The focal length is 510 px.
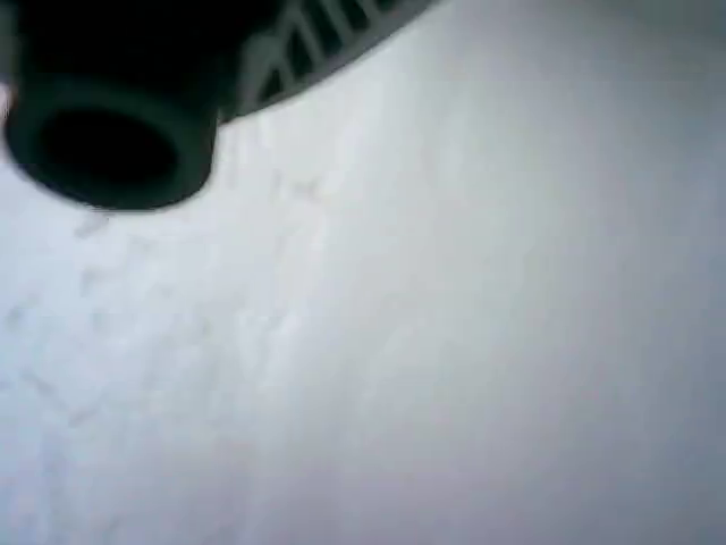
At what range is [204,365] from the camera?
9.14 inches

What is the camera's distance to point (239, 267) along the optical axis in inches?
8.92

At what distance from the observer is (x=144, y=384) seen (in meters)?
0.232

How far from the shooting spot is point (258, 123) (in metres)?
0.217

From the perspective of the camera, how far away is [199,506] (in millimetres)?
242

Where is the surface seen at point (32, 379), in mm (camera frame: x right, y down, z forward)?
(-143, 51, 228)

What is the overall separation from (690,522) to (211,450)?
0.242 metres

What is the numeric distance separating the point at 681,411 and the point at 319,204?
0.201 metres

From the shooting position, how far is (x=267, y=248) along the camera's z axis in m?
0.226

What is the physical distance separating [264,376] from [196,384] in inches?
1.20

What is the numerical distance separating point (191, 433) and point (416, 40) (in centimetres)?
20.0

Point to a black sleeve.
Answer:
(108, 148)

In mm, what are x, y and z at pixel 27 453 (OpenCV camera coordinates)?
(-148, 85, 233)

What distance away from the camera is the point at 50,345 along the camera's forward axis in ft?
0.743

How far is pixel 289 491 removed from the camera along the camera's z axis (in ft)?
0.800
